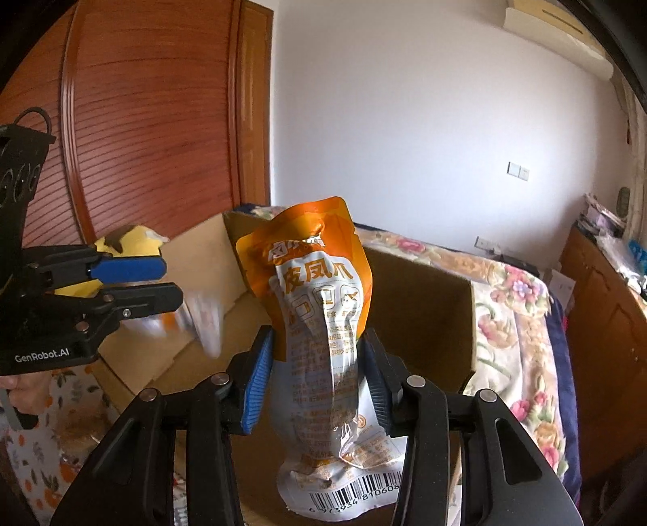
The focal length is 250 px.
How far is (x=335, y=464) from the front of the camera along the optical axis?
0.079 metres

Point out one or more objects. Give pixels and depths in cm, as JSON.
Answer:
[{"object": "open box", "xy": [425, 308], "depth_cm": 23.2}, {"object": "reddish wooden door", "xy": [154, 113], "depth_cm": 57.1}]

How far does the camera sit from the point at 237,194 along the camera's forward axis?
108.1cm

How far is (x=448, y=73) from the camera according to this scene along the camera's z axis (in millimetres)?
1070

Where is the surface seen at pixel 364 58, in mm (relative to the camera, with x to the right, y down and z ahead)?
(330, -1453, 1252)

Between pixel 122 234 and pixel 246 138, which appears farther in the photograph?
pixel 246 138

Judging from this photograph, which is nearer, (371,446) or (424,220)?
(371,446)

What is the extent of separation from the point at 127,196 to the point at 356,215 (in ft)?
5.367

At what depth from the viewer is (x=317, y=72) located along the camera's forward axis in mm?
1442

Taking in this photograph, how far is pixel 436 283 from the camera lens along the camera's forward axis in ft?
0.707

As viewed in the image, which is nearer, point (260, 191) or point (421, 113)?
point (421, 113)

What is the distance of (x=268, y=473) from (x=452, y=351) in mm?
186

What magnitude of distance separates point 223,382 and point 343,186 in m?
1.930

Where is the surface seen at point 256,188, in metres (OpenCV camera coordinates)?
(-0.502, -0.662, 1.971)

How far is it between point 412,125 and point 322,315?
5.716 feet

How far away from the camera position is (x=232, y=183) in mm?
1033

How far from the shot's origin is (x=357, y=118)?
1.534 meters

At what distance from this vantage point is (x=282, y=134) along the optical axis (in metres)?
1.855
